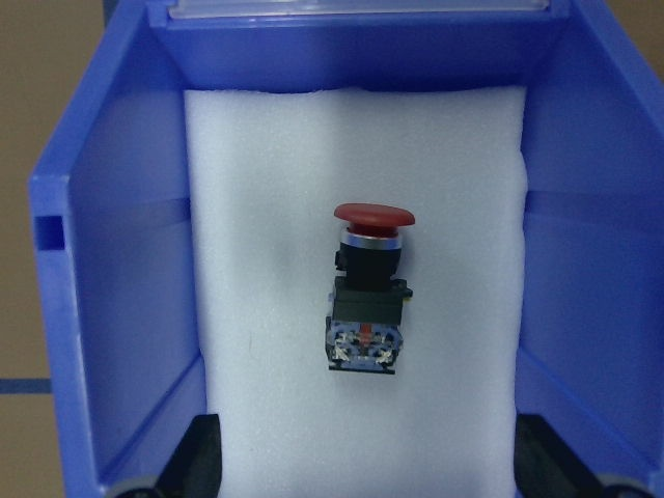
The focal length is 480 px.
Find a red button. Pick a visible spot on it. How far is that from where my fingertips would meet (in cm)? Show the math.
Where the fingertips would meet: pixel (372, 423), depth ≈ 16.0 cm
Red button: pixel (375, 220), depth ≈ 21.4 cm
Forward = object depth - fingertip depth = 21.4 - 16.0 = 5.4 cm
Right of the fingertips ≈ 0.5 cm
Down from the fingertips ≈ -7.1 cm
Distance = √(forward² + right² + down²) = √(5.4² + 0.5² + (-7.1)²) = 8.9 cm
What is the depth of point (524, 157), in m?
0.25
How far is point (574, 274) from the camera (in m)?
0.20
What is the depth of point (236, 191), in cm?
24.7
